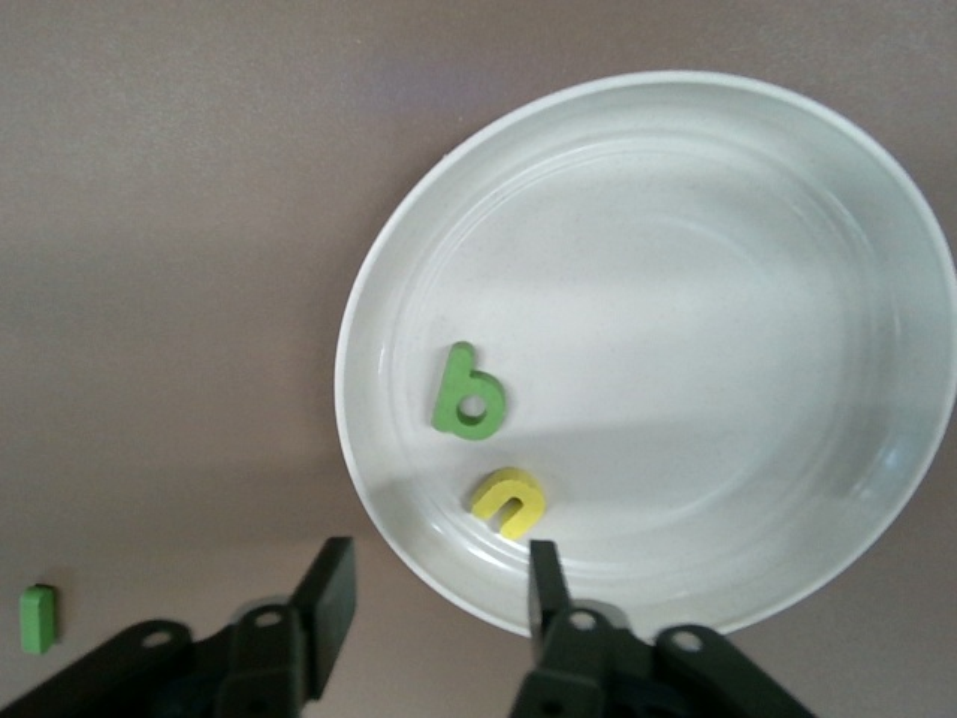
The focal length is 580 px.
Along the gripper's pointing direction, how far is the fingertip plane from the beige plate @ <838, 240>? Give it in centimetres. around 2.8 centimetres
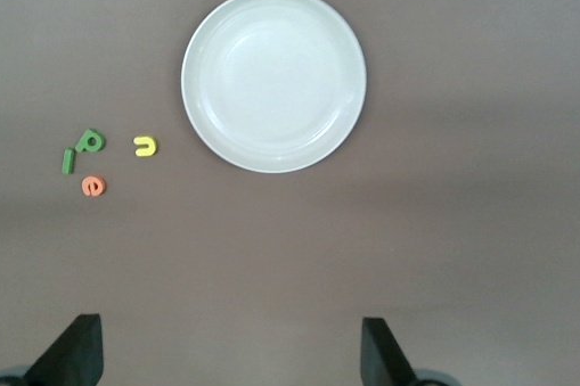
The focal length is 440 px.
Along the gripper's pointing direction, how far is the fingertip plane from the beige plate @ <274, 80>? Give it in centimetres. around 34.7 centimetres
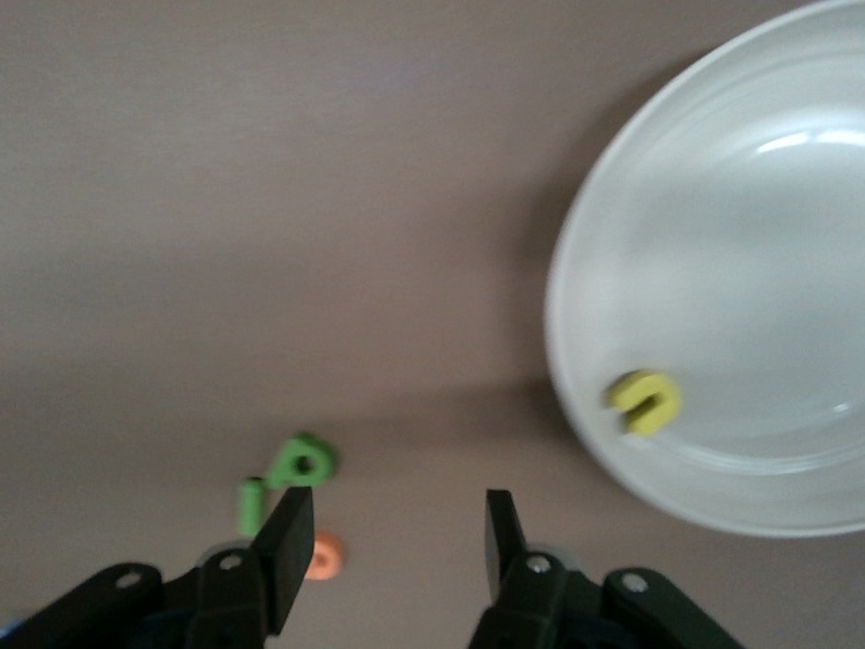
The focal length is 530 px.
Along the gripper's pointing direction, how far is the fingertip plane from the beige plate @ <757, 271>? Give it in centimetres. around 4.9 centimetres
